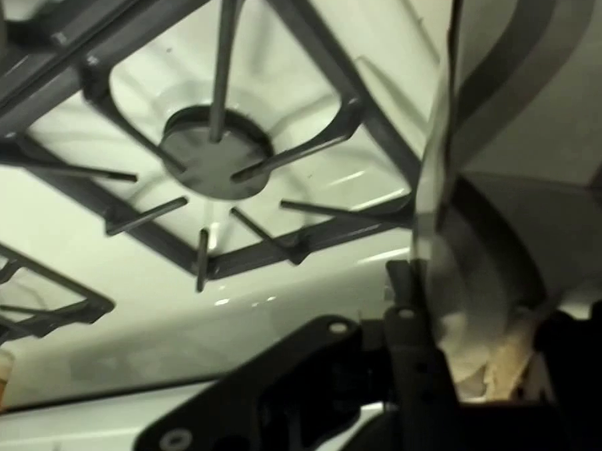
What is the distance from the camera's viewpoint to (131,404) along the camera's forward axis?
1.587ft

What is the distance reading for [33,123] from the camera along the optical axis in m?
0.34

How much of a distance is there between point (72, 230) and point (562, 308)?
17.90 inches

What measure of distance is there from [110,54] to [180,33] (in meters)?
0.04

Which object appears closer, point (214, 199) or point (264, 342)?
point (214, 199)

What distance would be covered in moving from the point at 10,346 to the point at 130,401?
0.37 meters

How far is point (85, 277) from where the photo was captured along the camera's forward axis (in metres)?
0.54

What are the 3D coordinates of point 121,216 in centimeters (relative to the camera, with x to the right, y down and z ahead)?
(-14.9, -0.7, 41.8)

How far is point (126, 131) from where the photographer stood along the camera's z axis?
30.4 cm

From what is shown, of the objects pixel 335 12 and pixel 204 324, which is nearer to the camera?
pixel 335 12

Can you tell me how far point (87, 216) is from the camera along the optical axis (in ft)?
1.46

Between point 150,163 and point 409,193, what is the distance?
0.664 feet

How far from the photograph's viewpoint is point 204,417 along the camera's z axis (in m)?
0.09

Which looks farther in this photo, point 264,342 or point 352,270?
point 264,342

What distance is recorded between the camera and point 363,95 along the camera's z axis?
0.927 ft

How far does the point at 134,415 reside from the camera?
0.47m

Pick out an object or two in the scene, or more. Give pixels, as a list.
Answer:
- striped box (559,123)

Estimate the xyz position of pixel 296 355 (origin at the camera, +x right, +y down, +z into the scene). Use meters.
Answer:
(-0.001, 0.029, 0.108)
